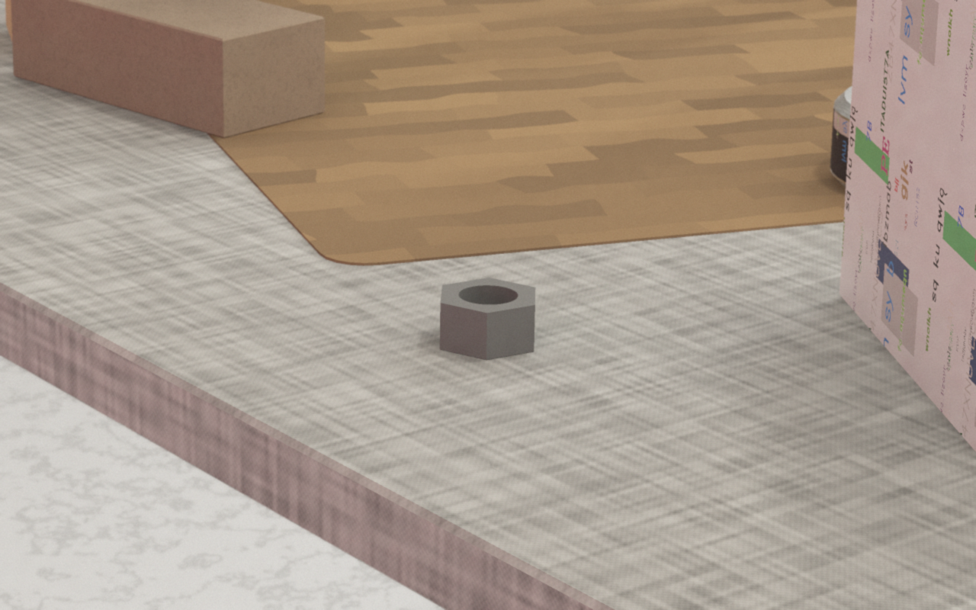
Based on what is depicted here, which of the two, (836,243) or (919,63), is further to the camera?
(836,243)

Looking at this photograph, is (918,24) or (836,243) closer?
(918,24)

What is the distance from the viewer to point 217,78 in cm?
121.4

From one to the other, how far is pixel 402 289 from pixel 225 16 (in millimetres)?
247

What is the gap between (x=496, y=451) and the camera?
89.8 centimetres

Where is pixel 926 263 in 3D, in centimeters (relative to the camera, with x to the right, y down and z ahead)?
(14.3, -1.4, 94.5)

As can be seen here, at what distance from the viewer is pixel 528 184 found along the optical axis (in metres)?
1.166

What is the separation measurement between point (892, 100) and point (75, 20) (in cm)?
43.7

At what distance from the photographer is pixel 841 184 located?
1174 millimetres

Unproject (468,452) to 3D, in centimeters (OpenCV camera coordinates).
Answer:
(-0.6, 4.6, 89.7)

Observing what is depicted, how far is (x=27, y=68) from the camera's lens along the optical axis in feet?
4.270

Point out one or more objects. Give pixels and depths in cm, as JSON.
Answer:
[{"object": "nut", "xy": [487, 319], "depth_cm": 97.0}]

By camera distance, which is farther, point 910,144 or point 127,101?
point 127,101

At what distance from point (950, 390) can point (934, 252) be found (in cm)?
4.6

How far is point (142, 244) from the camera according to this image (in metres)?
1.087

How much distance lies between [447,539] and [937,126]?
0.216 meters

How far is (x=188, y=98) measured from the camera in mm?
1230

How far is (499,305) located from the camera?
3.205ft
